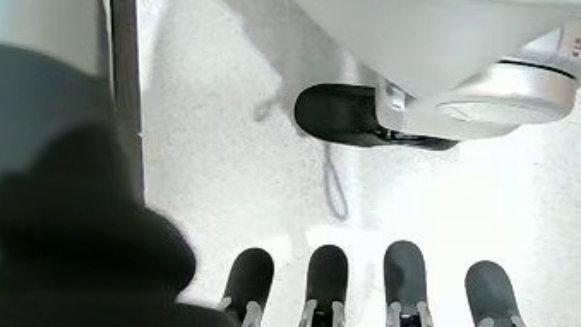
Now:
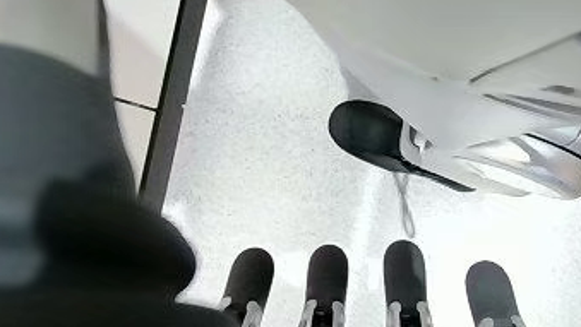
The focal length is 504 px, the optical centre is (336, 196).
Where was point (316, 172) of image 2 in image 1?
[293, 165]
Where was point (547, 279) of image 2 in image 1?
[541, 212]
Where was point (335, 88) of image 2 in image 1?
[294, 76]
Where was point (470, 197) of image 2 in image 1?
[452, 153]
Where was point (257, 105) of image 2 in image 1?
[218, 113]
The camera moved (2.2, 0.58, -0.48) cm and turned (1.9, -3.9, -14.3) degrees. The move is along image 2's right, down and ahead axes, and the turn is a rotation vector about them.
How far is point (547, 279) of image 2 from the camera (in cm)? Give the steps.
In image 1: (541, 212)
Lens distortion: small
Without the rotation = (541, 212) rotated by (-1.9, 3.9, 14.3) degrees = (570, 286)
Disparity in x = 570 − 547 = 23 px
Pixels from centre = 570 − 336 = 234 px
Depth = (focal length × move right − pixels from centre × move ahead) ÷ disparity = (504 × 2.2 − 234 × (-0.48)) ÷ 23 = (1108.8 − (-112.32)) ÷ 23 = 1221.12 ÷ 23 = 53.1 cm
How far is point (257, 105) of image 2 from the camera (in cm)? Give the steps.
In image 1: (218, 113)
Lens distortion: small
Without the rotation = (218, 113) rotated by (-1.9, 3.9, 14.3) degrees = (275, 109)
Disparity in x = 275 − 257 = 18 px
Pixels from centre = 275 − 336 = -61 px
Depth = (focal length × move right − pixels from centre × move ahead) ÷ disparity = (504 × 2.2 − (-61) × (-0.48)) ÷ 18 = (1108.8 − 29.28) ÷ 18 = 1079.52 ÷ 18 = 60.0 cm
